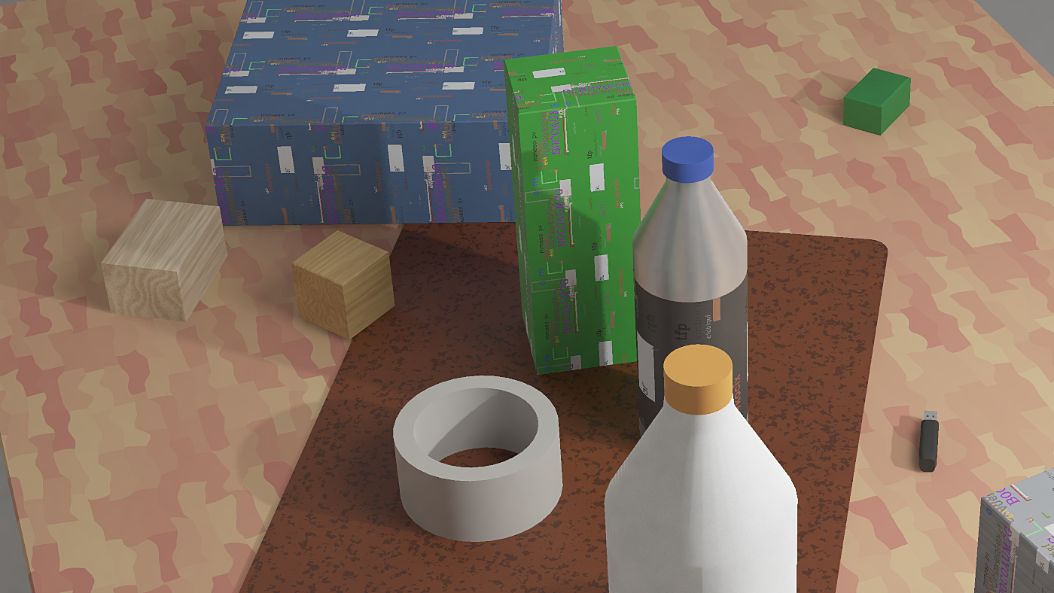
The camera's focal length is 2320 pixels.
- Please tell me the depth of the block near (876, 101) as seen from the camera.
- 1.72 m
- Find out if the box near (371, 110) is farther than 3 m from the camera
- no
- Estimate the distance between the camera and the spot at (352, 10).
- 1.75 m
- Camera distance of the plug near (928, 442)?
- 1.42 m
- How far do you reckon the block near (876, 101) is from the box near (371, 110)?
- 0.38 m
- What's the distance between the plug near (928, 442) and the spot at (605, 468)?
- 0.20 m
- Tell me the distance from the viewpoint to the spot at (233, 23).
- 1.93 m
